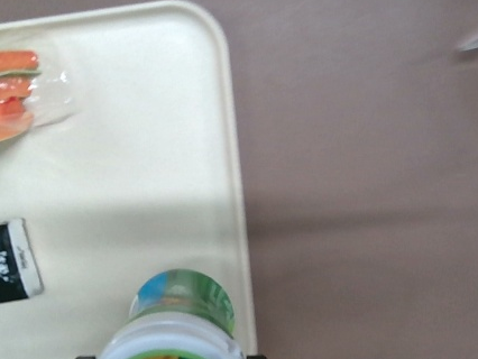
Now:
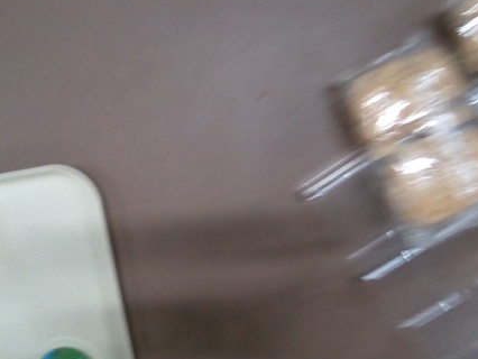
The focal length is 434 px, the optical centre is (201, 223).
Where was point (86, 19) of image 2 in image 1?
out of view
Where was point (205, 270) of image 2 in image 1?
[340, 144]
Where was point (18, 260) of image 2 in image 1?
[113, 125]
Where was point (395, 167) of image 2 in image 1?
out of view
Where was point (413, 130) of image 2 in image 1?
out of view
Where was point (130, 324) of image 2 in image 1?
[243, 208]
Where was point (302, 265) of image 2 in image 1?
[454, 141]
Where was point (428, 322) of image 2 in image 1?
out of view
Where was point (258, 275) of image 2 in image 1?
[402, 152]
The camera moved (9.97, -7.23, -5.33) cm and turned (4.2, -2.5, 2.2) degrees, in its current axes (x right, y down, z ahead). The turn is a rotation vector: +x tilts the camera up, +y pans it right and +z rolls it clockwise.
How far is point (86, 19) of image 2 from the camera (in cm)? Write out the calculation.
Match in image 1: out of view, so can't triangulate
Depth ~ 31.6 cm
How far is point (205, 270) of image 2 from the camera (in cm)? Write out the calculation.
Match in image 1: (340, 144)
Lens distortion: small
Corrected for the turn = (340, 144) rotated by (-4.2, 2.5, -2.2) degrees = (357, 170)
Shift in x = 357 - 205 = 152 px
Pixels from centre = 357 - 201 = 156 px
Depth = (focal length * move right - pixels from centre * move ahead) / shift = (434 * 9.97 - 156 * (-5.33)) / 152 = (4326.98 - (-831.48)) / 152 = 5158.46 / 152 = 33.9 cm
